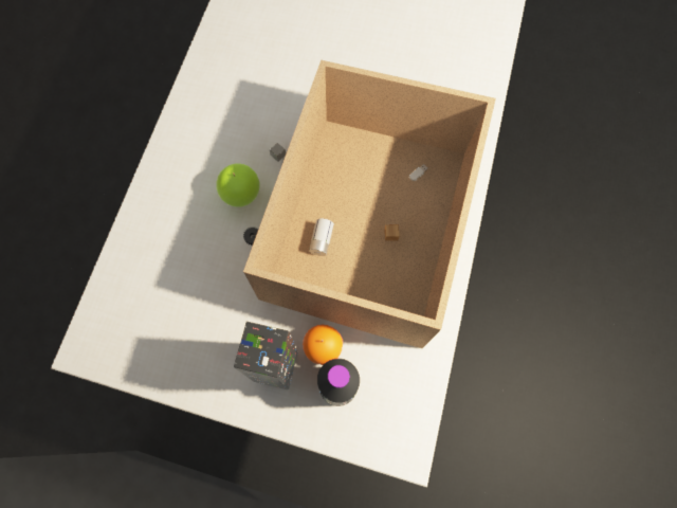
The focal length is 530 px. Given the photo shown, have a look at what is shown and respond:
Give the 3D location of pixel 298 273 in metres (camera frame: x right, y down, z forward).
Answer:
(-0.072, 0.035, 0.964)

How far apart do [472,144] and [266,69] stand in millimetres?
465

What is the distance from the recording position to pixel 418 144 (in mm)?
1053

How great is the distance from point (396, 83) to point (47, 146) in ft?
4.603

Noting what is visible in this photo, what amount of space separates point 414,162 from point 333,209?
0.183m

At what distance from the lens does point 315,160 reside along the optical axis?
1041mm

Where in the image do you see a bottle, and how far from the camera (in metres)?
(337, 381), 0.754 metres

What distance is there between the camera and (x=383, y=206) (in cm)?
100.9

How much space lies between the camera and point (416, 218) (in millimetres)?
1002

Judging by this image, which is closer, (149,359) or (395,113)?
(149,359)

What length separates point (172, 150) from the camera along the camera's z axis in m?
1.050

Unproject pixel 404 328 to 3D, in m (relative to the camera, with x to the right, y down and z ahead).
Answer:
(0.101, 0.114, 0.824)

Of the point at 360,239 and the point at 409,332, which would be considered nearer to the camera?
the point at 409,332

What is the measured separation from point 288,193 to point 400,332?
29.7 cm

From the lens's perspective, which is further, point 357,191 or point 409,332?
point 357,191

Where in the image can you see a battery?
(321,237)

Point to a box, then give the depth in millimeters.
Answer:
(267, 355), 724 millimeters

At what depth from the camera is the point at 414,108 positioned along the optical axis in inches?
37.65

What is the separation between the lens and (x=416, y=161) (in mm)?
1041

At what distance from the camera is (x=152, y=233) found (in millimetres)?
991
